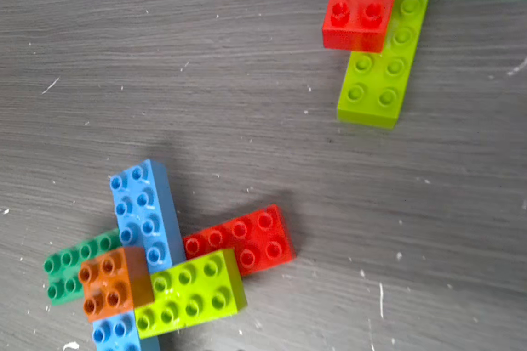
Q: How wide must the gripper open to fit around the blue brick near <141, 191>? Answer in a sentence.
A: The estimated width of the blue brick near <141, 191> is 3.7 cm.
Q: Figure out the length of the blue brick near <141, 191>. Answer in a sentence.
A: The real-world length of the blue brick near <141, 191> comes to approximately 6.3 cm.
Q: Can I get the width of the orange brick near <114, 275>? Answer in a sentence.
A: The span of the orange brick near <114, 275> from edge to edge is 3.9 cm.
